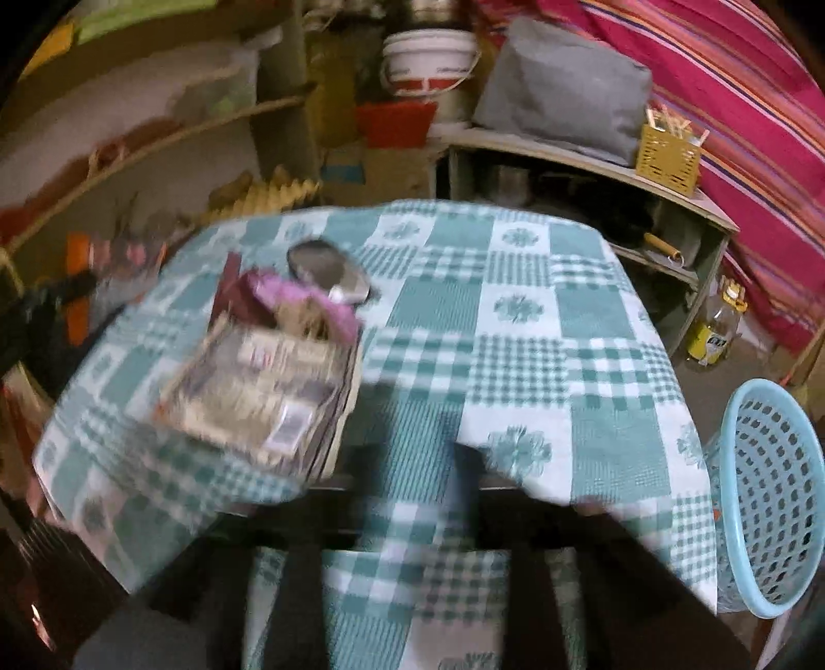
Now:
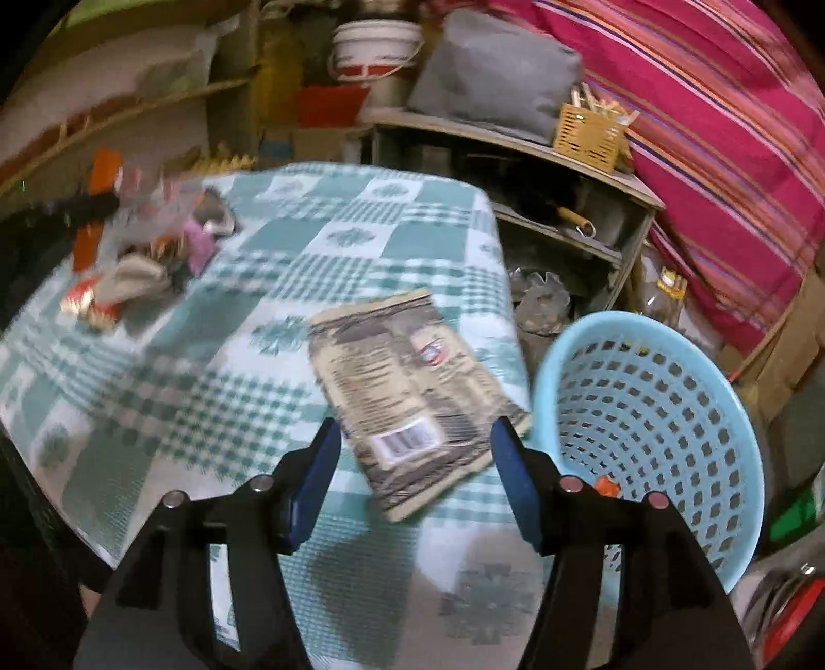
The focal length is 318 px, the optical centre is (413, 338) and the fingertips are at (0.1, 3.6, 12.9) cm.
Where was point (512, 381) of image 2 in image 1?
[701, 466]
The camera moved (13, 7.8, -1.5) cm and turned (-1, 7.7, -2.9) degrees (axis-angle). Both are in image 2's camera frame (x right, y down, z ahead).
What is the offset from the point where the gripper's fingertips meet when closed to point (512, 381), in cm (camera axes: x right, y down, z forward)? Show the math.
Match in image 1: (701, 466)
Lens distortion: too large to triangulate
Depth: about 19.5 cm
Right of the camera: about 6.3 cm
Down from the camera: about 2.7 cm
From the fingertips = (right, down, depth) - fingertips = (6.3, 2.7, 19.5) - (0.1, 3.6, 12.9) = (6.2, -0.9, 6.6) cm
Between the fingers? no
